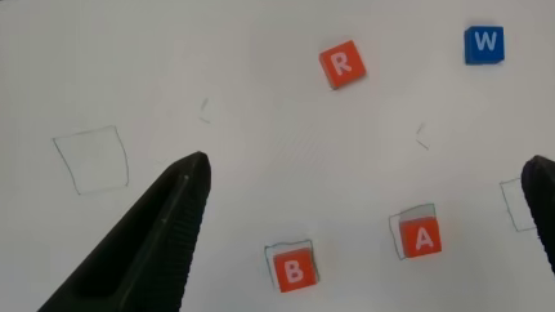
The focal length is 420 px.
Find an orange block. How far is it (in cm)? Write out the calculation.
Position in the image: (343, 66)
Opposite edges: (334, 48), (351, 81)
Apparent size = √((351 - 334)² + (81 - 48)²) = 37 px
Physical size ≈ 3.0 cm
Distance from the camera = focal length · physical size / apparent size = 420 · 3.0 / 37 = 34.1 cm
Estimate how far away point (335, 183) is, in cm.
35.7
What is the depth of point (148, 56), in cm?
33.9
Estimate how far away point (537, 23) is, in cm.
37.8
